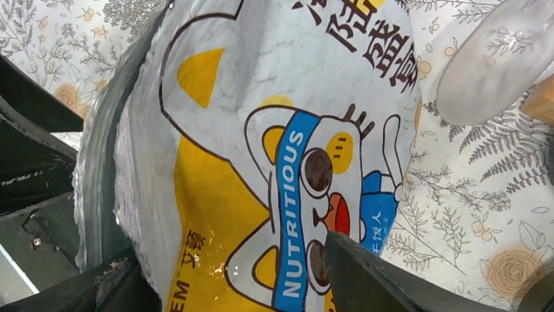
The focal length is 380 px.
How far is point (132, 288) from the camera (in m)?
0.107
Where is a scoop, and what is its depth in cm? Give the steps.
Position in the image: (516, 40)
Opposite edges: (485, 18), (542, 71)
Span in the image = √((542 − 485)² + (71 − 18)²) = 78 px
Real span ≈ 6.6 cm
Distance = focal length × real span ÷ span in the image = 380 × 6.6 ÷ 78 = 32.2 cm
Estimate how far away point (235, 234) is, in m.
0.158
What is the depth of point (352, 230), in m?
0.218
